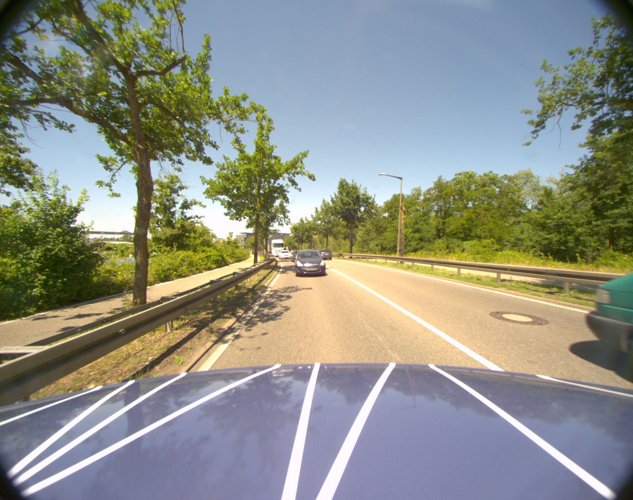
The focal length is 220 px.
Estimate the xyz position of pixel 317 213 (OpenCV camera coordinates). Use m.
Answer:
(-0.10, -6.53, 37.84)

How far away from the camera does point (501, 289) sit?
292 inches

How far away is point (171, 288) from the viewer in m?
8.78

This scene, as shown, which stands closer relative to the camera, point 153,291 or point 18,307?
point 18,307

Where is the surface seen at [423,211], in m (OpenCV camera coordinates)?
(16.62, -6.46, 34.85)

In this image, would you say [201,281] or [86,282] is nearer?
[86,282]

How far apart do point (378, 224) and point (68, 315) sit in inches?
1770

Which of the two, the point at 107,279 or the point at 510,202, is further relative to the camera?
the point at 510,202

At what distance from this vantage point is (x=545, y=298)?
6247 mm

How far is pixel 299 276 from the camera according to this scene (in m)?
11.9

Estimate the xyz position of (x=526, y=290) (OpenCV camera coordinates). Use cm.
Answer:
(693, 127, 737)

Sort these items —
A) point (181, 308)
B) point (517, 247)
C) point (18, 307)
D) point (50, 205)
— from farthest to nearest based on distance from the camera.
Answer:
point (517, 247) > point (50, 205) > point (18, 307) > point (181, 308)

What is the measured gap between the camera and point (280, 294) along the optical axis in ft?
26.9

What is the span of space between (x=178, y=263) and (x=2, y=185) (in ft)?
24.2

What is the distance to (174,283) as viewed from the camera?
10.1 metres

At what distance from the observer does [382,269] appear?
15562 mm

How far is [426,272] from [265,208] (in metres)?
10.5

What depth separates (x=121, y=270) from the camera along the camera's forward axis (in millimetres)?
10350

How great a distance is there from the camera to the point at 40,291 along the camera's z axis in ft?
16.3

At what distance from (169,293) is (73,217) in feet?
11.0

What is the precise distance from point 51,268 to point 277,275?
961 cm

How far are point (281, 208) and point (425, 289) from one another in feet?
68.3

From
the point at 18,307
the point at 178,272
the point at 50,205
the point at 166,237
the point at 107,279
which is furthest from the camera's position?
the point at 166,237
